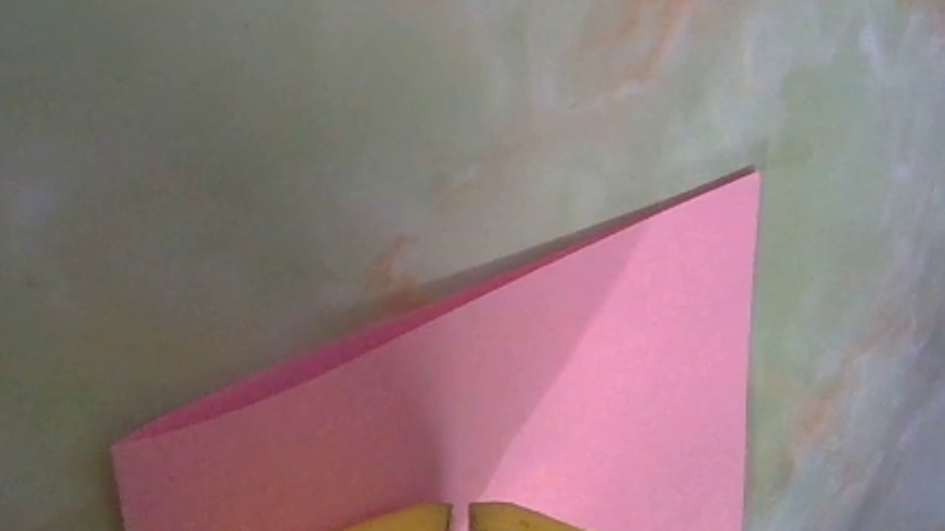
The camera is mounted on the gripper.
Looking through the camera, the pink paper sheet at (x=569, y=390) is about 4 inches away.
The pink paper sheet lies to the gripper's right.
